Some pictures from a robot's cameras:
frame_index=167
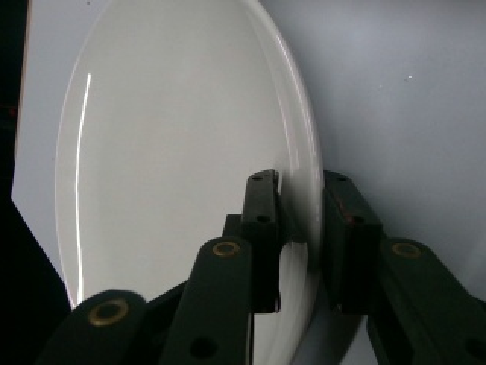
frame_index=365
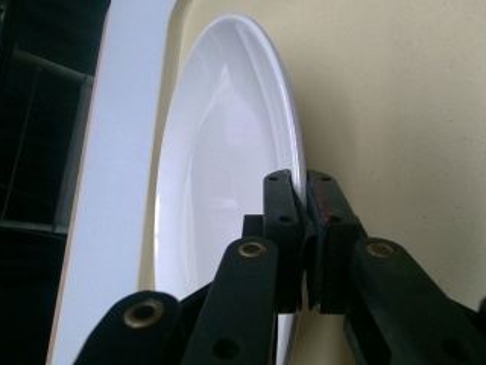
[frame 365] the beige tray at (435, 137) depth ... 15.1 cm
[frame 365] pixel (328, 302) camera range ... 8.2 cm
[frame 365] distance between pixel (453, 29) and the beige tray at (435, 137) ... 5.6 cm
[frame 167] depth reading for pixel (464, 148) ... 10.2 cm
